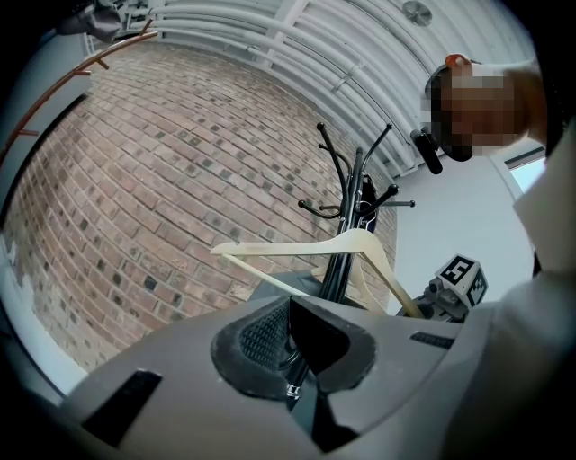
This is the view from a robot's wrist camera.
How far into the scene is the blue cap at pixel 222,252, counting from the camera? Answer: I can't tell, because I don't see any blue cap.
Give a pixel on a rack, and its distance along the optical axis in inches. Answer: 355,189, 14.3 in
